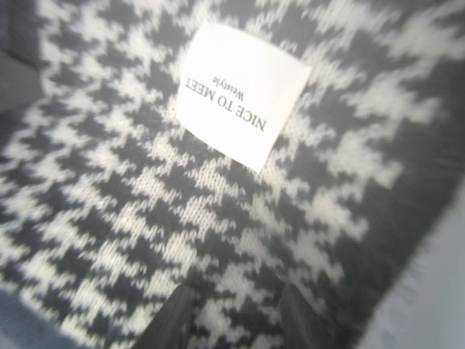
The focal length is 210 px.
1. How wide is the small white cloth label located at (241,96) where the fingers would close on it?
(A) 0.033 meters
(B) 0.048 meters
B
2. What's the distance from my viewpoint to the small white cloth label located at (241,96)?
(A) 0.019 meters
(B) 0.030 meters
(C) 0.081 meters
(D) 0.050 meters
C
